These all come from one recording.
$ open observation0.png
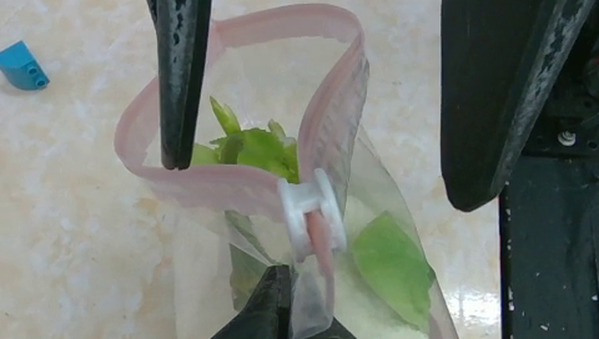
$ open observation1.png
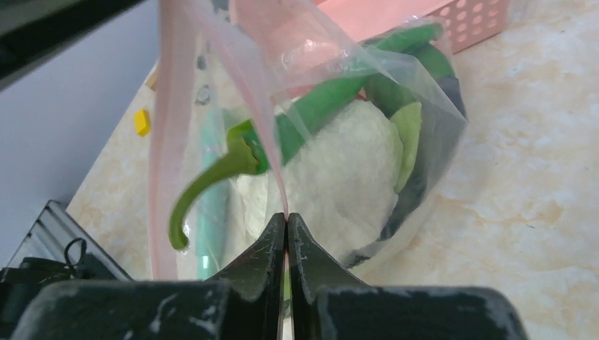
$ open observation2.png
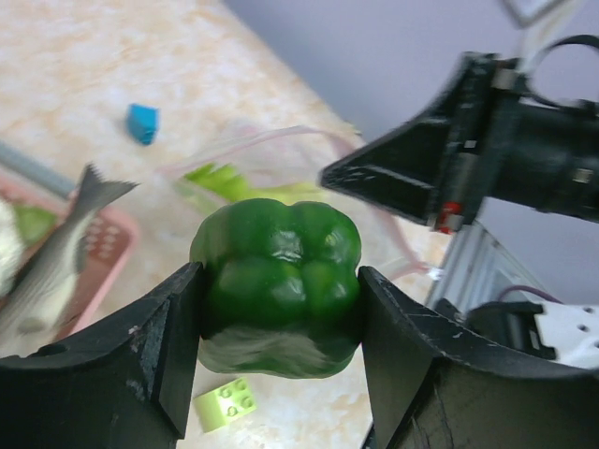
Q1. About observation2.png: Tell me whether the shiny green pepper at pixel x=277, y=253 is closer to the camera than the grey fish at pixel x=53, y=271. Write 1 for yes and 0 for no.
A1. 1

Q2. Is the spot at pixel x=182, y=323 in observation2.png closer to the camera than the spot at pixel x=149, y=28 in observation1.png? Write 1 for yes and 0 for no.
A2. 1

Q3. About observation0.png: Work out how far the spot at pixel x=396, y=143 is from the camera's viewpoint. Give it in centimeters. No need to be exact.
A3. 46

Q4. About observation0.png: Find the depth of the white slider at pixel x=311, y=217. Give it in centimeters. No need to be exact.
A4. 9

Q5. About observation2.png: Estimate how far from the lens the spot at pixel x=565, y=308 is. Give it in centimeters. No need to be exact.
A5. 42

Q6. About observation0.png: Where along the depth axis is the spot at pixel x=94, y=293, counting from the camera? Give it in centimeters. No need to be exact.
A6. 40

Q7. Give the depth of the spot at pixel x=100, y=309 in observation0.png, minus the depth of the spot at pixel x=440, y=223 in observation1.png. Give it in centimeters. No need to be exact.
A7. 9

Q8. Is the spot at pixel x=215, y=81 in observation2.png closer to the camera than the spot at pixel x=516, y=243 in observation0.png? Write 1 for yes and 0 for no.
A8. 0

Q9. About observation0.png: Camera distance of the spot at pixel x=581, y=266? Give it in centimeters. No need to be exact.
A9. 39

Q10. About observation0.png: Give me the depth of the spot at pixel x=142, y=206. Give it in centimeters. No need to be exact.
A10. 43

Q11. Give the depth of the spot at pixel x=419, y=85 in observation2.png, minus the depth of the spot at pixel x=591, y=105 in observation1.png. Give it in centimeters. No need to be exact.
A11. 37

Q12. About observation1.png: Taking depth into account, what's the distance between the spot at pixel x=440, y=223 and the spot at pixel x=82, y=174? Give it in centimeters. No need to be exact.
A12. 69

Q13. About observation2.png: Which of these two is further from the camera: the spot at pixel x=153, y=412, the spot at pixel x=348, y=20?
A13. spot at pixel x=348, y=20

